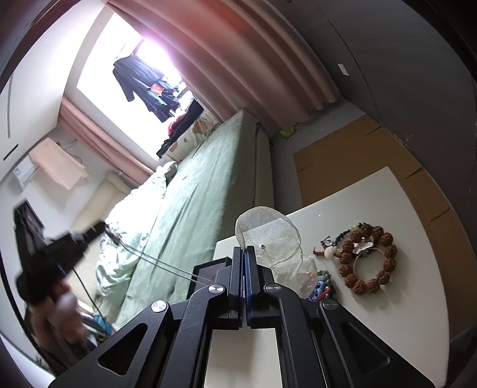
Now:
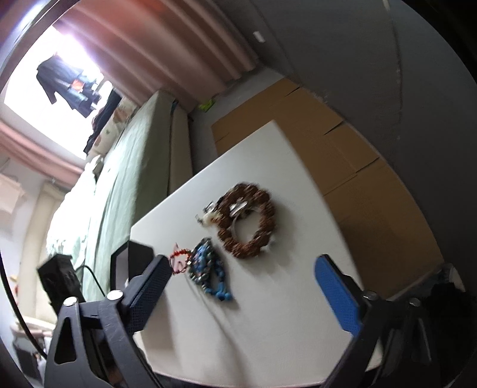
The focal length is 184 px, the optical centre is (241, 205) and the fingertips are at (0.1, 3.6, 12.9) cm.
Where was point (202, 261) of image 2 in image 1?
[320, 293]
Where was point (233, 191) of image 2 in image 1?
[359, 230]
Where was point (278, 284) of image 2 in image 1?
[389, 320]
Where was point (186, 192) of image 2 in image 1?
[295, 222]
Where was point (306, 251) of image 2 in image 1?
[416, 291]
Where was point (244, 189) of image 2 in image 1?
[373, 231]
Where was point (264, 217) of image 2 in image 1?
[389, 258]
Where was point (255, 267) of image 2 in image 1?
[369, 303]
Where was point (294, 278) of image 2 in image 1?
[403, 315]
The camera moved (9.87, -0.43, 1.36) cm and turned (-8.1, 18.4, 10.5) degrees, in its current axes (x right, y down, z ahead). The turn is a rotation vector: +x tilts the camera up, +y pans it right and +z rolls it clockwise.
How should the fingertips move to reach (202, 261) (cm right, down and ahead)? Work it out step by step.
Same point in image 1: (320, 293)
Lens distortion: too large to triangulate
Depth ≈ 23.3 cm
Right of the camera ≈ -5.1 cm
Down from the camera ≈ 7.4 cm
From the fingertips = (right, down, depth) - fingertips = (-5.1, 7.4, 23.3) - (0.1, 3.6, 12.9) = (-5.2, 3.8, 10.4) cm
Between the fingers? no
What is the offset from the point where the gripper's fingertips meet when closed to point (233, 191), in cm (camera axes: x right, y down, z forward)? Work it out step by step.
Same point in image 1: (359, 230)
Lens distortion: too large to triangulate
Depth ≈ 23.8 cm
Right of the camera = (x - centre x) × depth / focal length = (233 - 241) × 23.8 / 184 = -1.0 cm
Down from the camera = (y - centre y) × depth / focal length = (191 - 205) × 23.8 / 184 = -1.8 cm
From the fingertips = (right, down, depth) - fingertips = (-1.0, -1.8, 23.8) - (0.1, 3.6, 12.9) = (-1.1, -5.4, 10.9) cm
Between the fingers? no
